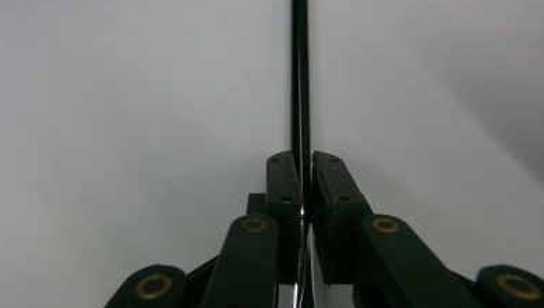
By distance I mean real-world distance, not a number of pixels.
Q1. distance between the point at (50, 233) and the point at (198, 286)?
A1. 84 mm

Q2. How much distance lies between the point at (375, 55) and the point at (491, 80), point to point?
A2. 49 mm

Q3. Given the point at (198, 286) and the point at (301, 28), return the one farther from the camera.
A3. the point at (301, 28)

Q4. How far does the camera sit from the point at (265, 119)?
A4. 122 mm

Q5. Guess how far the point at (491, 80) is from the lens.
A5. 124 mm

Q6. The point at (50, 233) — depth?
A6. 113 mm

